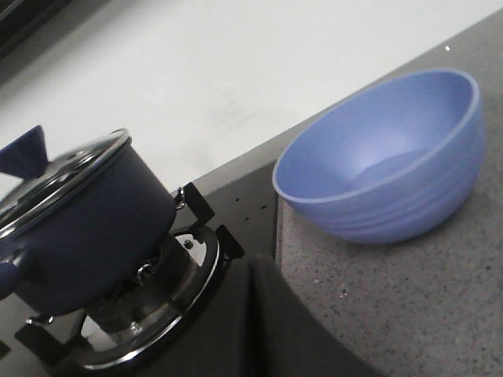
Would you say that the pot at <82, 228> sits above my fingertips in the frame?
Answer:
yes
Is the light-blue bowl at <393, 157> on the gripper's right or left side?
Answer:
right
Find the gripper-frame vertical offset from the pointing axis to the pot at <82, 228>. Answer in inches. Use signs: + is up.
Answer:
-2.6
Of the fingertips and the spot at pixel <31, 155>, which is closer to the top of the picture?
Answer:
the spot at pixel <31, 155>
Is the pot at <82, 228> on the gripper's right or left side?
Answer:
left
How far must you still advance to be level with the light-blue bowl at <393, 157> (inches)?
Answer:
8.6
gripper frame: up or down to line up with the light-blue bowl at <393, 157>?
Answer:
down
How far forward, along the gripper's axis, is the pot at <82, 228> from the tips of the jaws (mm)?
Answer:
164
